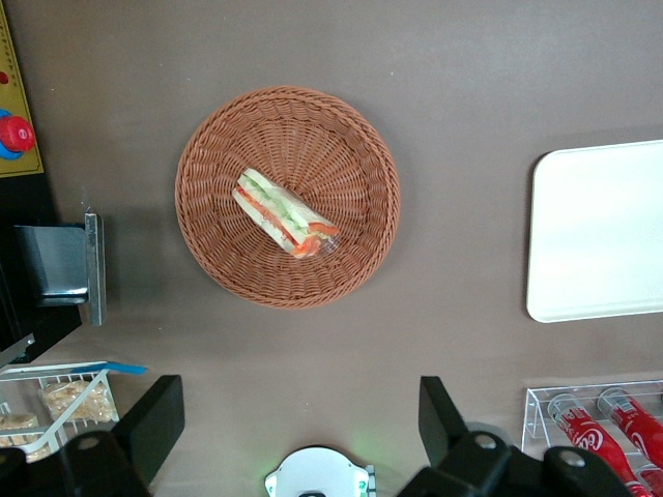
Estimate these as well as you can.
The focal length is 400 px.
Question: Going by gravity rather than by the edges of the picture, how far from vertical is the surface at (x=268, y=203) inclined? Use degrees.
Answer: 43 deg

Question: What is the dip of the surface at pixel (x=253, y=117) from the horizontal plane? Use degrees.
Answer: 59 deg

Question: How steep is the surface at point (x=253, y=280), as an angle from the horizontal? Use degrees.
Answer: 56 deg

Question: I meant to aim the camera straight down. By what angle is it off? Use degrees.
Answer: 18 deg

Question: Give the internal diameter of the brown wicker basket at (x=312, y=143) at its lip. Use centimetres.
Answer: 27.3 cm

